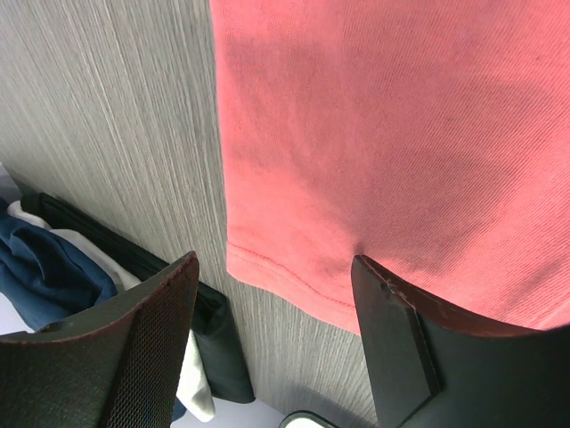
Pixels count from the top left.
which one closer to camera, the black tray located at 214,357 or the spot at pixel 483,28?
the spot at pixel 483,28
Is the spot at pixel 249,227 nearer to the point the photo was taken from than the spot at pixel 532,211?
no
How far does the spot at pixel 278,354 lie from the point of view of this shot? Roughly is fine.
approximately 0.31 metres
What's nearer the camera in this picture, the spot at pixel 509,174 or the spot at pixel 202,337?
the spot at pixel 509,174
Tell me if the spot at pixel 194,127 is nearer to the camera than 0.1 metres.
no
